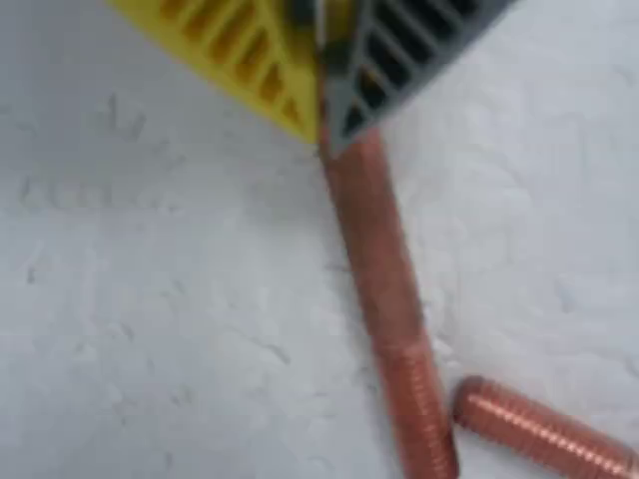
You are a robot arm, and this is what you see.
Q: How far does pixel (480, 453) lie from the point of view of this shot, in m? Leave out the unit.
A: 0.141
